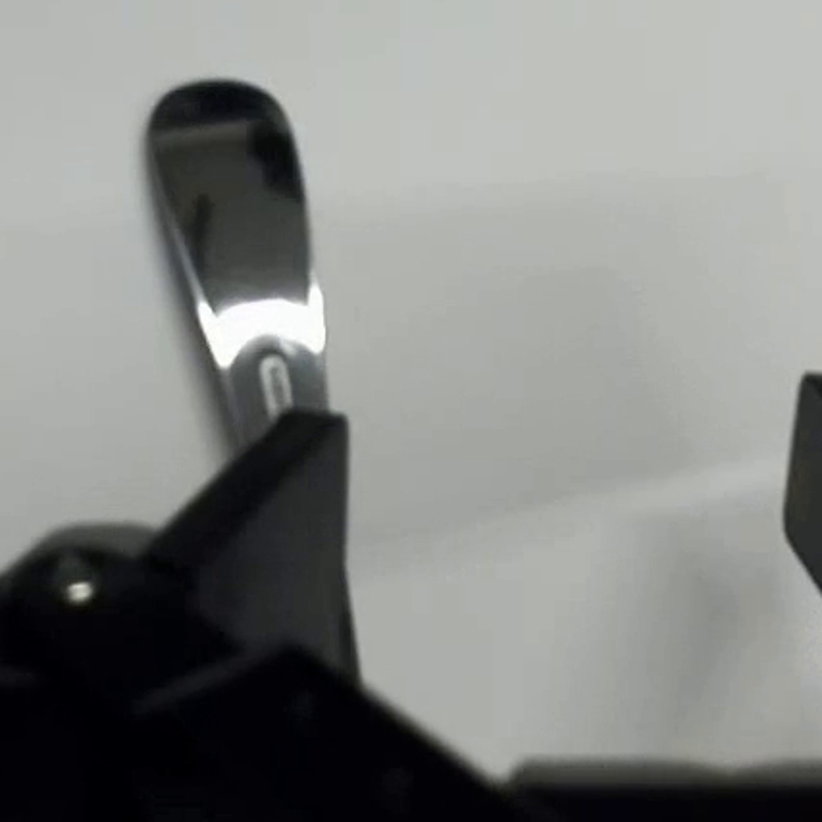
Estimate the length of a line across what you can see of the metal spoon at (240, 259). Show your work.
Actual size ≈ 1.7 cm
Edges: (182, 274), (309, 242)
Size in pixels = √((309 − 182)² + (274 − 242)²) = 131 px
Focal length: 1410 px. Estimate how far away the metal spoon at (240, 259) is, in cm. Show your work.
Depth = focal length × actual size ÷ size in pixels = 1410 × 1.7 ÷ 131 = 18.3 cm
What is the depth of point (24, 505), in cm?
16.1
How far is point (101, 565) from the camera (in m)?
0.120
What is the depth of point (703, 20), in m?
0.214
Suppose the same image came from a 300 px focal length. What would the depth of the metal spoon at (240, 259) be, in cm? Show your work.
Depth = focal length × actual size ÷ size in pixels = 300 × 1.7 ÷ 131 = 3.9 cm
